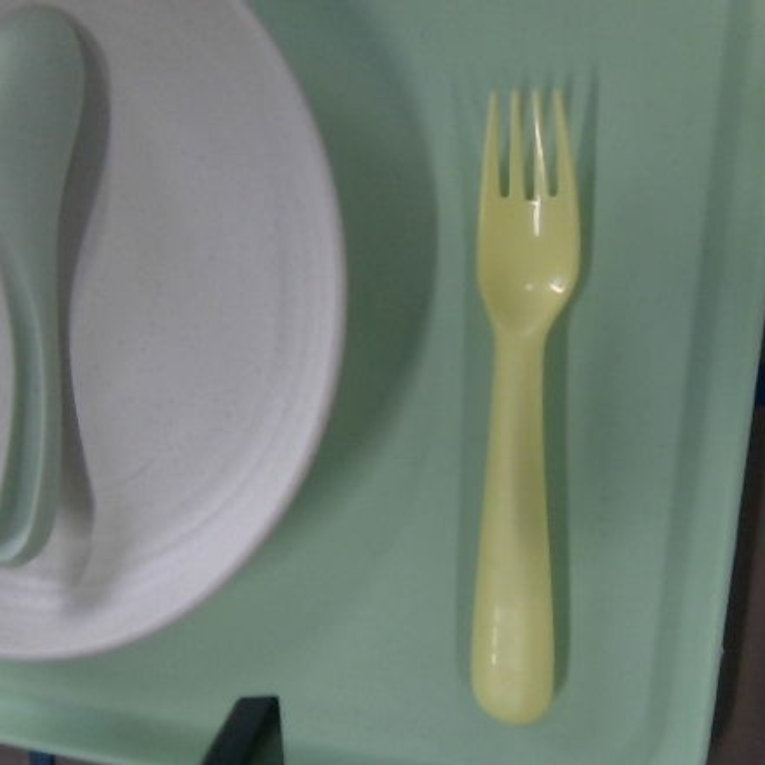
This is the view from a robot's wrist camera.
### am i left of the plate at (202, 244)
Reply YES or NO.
NO

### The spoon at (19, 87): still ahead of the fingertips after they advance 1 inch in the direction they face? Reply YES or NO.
YES

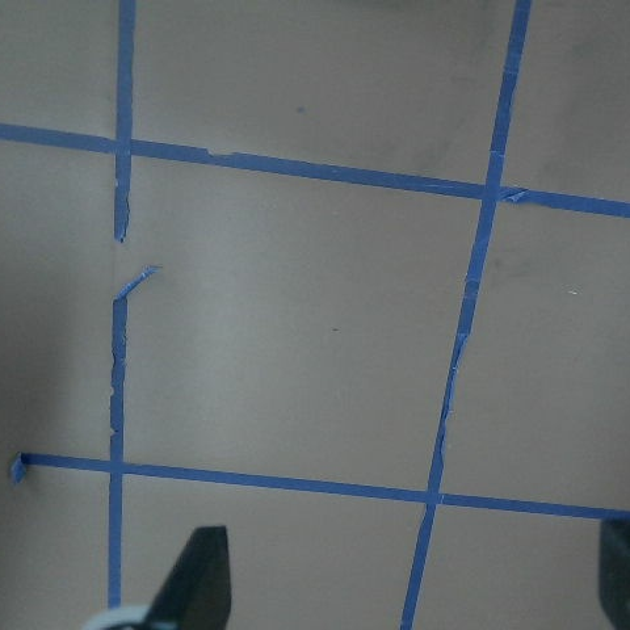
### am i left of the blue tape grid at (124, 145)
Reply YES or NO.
NO

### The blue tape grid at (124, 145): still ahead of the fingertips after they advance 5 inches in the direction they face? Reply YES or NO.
YES

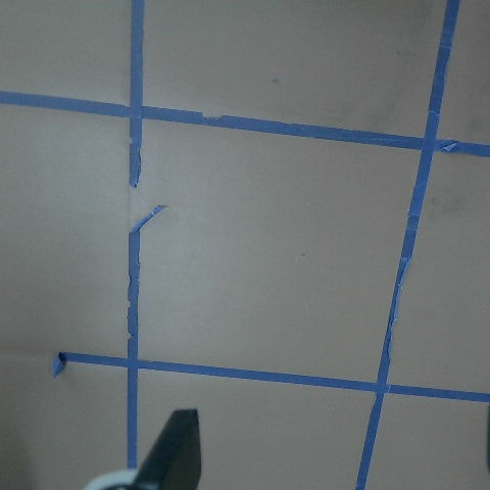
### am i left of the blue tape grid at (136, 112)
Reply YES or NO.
NO

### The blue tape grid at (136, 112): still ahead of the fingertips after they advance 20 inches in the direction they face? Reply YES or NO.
NO

